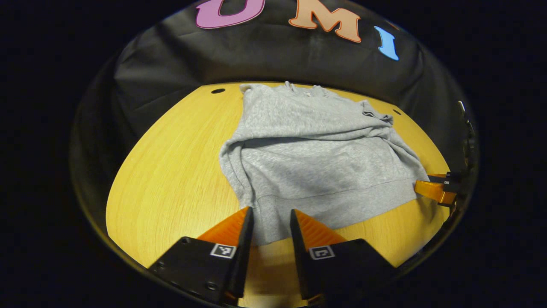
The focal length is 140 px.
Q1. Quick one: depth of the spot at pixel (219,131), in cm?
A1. 24.4cm.

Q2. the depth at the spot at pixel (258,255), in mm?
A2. 110mm.

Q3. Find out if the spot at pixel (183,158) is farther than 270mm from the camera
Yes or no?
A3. No.

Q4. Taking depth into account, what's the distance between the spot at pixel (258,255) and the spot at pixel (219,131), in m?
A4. 0.237m.

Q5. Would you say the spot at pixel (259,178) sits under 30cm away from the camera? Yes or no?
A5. Yes.

